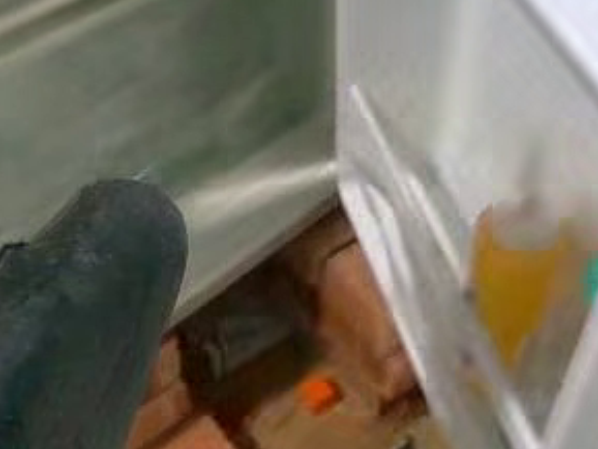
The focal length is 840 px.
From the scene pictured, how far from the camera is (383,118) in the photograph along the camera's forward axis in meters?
0.603

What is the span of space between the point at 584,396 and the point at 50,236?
27.4 centimetres

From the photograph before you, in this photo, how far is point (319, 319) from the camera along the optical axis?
849 millimetres

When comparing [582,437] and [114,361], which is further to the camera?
[582,437]

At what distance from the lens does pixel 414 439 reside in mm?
786

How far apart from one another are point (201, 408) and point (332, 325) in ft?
0.500

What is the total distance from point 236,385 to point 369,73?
1.393 feet

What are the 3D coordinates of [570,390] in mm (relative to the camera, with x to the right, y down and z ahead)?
(105, 64, 318)

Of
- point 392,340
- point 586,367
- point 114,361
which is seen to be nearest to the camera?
point 114,361

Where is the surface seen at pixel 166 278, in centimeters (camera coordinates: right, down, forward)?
(-1.5, 0.6, 9.8)

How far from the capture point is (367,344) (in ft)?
2.579

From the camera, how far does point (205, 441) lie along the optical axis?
80.8 cm

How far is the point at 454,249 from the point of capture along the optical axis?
0.533 m

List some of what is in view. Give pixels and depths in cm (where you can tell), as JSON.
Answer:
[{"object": "lowest door shelf", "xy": [423, 259], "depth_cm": 56.5}, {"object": "orange bottle", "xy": [520, 276]}]

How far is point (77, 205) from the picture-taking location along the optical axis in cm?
9.2

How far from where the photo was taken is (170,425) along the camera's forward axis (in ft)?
2.687

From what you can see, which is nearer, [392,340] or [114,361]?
[114,361]
